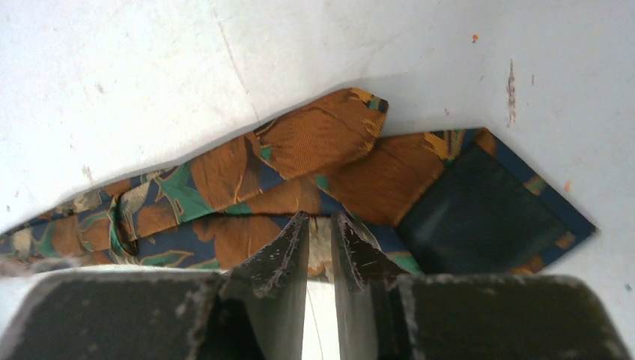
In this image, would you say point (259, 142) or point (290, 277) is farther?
point (259, 142)

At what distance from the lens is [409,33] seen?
12.9cm

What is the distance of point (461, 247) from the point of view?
134mm

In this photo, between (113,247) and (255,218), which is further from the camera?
(113,247)

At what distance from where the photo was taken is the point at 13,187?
303 mm

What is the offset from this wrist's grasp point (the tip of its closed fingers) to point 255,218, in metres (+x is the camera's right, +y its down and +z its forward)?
(-0.035, 0.003, 0.028)

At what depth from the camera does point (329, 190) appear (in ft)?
0.51

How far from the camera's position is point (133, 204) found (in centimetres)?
21.5

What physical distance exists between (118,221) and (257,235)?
11.8 cm

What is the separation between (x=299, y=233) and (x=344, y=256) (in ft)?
0.08

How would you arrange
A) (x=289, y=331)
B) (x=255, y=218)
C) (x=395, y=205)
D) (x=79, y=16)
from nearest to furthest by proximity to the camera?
(x=289, y=331) → (x=395, y=205) → (x=255, y=218) → (x=79, y=16)

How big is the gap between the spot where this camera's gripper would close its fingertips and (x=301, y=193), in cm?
1.8

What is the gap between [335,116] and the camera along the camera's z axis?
0.468ft

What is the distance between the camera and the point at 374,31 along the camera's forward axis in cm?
13.5

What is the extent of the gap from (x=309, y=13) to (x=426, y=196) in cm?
9.6

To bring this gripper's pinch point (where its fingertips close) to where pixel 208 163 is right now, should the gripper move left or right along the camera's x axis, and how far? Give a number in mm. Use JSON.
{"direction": "left", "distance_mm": 62}

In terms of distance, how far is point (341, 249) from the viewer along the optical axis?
0.328 ft

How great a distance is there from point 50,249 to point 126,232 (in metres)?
0.11

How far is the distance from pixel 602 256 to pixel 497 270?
0.120 ft

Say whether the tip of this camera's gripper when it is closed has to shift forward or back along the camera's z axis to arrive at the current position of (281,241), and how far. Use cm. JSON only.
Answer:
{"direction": "back", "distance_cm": 4.4}

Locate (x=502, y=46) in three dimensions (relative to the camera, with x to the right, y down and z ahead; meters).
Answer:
(0.067, -0.049, 0.117)

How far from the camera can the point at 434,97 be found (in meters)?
0.13

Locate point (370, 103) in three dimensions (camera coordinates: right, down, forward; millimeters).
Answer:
(21, -33, 138)

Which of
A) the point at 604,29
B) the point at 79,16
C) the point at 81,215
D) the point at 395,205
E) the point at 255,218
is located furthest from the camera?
the point at 81,215

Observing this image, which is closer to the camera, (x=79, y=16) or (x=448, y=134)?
(x=448, y=134)

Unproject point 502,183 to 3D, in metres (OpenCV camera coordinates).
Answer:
(0.071, 0.001, 0.126)

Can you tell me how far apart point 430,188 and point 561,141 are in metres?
0.05
